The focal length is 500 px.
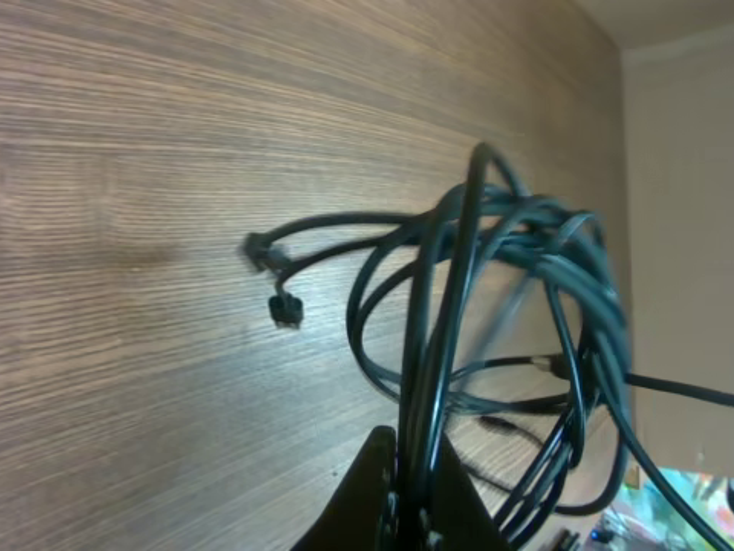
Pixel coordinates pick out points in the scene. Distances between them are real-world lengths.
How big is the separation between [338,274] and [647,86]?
0.819m

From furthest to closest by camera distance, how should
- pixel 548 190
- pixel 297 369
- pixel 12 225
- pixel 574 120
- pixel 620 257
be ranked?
pixel 620 257 > pixel 574 120 > pixel 548 190 > pixel 297 369 > pixel 12 225

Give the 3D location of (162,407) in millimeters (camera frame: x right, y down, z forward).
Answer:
(-98, 64, 248)

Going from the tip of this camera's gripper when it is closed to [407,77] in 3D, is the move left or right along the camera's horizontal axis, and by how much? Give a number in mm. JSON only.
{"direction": "right", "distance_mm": 25}

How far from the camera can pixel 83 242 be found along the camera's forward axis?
22.4 cm

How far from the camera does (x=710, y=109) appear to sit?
2.601 ft

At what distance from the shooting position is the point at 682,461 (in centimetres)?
86.8

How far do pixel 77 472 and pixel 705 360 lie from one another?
0.945 m

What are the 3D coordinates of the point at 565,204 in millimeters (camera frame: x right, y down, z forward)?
(267, -96, 645)

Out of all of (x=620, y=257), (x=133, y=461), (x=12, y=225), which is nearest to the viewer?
(x=12, y=225)

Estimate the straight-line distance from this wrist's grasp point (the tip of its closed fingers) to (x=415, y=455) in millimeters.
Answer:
19

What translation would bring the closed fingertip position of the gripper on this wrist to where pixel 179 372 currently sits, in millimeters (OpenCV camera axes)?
(-100, 14, 159)

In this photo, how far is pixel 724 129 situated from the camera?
0.781m

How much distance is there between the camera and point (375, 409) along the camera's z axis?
0.360 m

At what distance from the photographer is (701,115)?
0.802 meters

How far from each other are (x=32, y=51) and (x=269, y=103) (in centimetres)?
11.6

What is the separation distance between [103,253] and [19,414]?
7.1cm

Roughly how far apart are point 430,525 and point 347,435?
11.47 inches

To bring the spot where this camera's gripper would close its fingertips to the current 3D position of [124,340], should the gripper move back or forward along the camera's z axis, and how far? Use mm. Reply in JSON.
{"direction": "forward", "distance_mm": 141}

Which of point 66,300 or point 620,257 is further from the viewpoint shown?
point 620,257

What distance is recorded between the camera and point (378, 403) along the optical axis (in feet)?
1.185

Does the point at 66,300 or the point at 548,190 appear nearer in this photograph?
the point at 66,300

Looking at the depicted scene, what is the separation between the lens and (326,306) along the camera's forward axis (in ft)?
1.072

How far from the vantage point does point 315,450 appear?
0.318m

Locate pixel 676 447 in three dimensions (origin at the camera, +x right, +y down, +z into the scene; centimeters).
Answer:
(58.1, 32.3, 87.3)

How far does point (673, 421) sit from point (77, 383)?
3.218 ft
